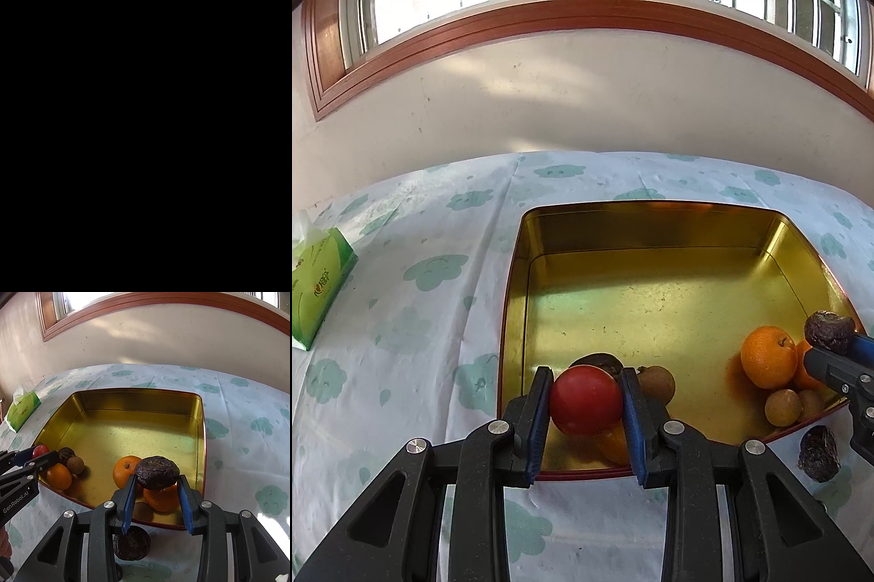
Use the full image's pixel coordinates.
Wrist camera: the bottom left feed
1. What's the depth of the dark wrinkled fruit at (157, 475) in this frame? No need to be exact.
4 inches
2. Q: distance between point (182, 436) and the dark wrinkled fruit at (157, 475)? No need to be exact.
4 inches
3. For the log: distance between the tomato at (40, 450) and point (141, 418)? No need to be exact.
7 inches
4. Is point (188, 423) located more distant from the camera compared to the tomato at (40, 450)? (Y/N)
Y
